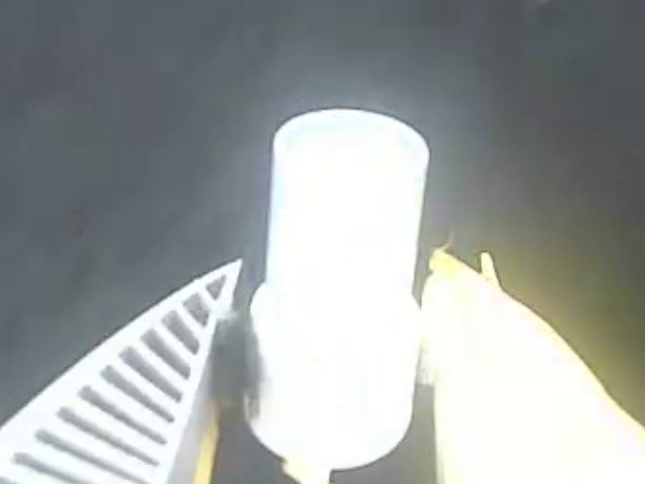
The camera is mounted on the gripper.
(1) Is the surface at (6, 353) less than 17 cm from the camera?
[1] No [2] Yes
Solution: [1] No
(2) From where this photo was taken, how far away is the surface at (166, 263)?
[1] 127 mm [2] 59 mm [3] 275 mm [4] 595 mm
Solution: [3] 275 mm
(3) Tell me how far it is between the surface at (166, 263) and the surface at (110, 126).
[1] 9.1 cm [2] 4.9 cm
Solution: [2] 4.9 cm
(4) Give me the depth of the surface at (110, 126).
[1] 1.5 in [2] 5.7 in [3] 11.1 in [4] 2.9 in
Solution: [3] 11.1 in
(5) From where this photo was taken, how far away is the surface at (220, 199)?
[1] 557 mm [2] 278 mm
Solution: [2] 278 mm
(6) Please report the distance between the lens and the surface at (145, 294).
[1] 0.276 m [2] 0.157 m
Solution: [1] 0.276 m
